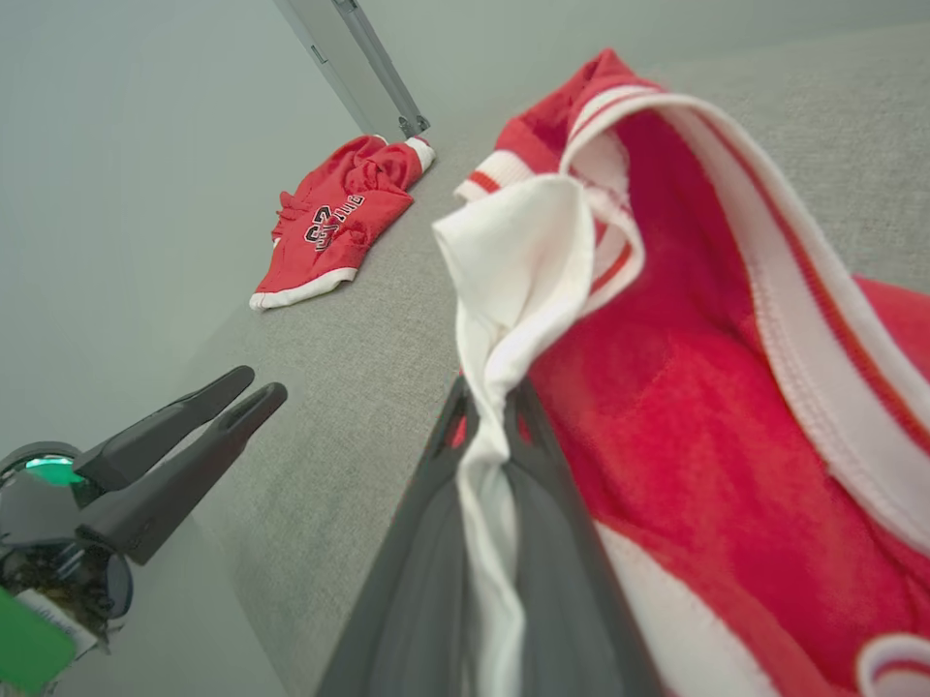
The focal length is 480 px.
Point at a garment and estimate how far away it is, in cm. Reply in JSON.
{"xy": [347, 201], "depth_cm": 39.6}
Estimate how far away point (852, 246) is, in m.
0.174
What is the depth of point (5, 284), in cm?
61.4
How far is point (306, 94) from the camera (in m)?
0.929
